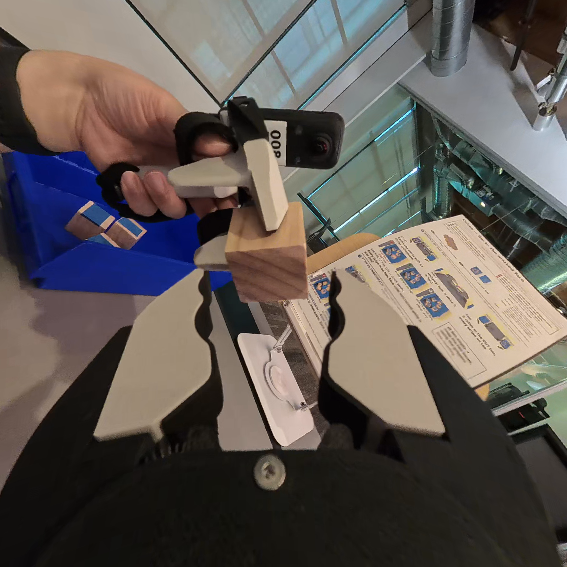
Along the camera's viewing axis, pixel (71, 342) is 1 foot out.
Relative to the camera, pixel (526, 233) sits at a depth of 12 feet.
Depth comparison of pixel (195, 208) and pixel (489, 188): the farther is pixel (489, 188).
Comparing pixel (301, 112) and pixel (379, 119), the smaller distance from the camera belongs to pixel (301, 112).
